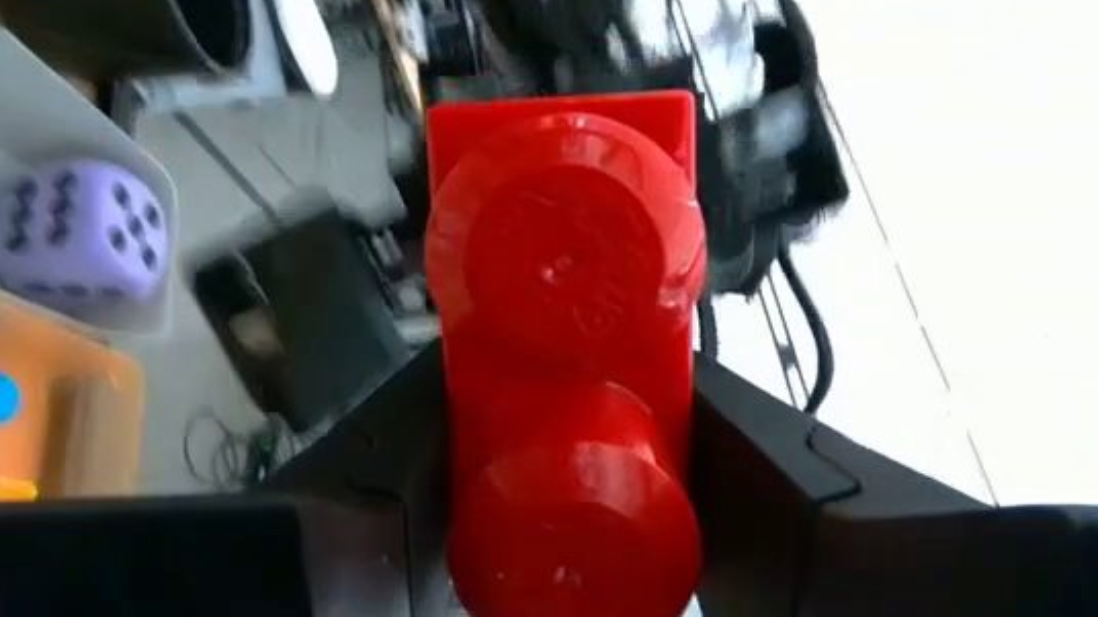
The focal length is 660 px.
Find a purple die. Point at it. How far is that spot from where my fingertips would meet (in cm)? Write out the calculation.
Where the fingertips would meet: pixel (558, 363), depth ≈ 10.9 cm
Purple die: pixel (74, 220), depth ≈ 41.4 cm
Forward = object depth - fingertip depth = 41.4 - 10.9 = 30.5 cm
Right of the fingertips ≈ -27.6 cm
Down from the fingertips ≈ -3.8 cm
Distance = sqrt(forward^2 + right^2 + down^2) = sqrt(30.5^2 + (-27.6)^2 + (-3.8)^2) = 41.3 cm
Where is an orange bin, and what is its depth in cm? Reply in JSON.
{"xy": [66, 445], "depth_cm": 44.4}
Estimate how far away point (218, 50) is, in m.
0.571
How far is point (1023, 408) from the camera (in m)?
2.604
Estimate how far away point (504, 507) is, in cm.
6.9
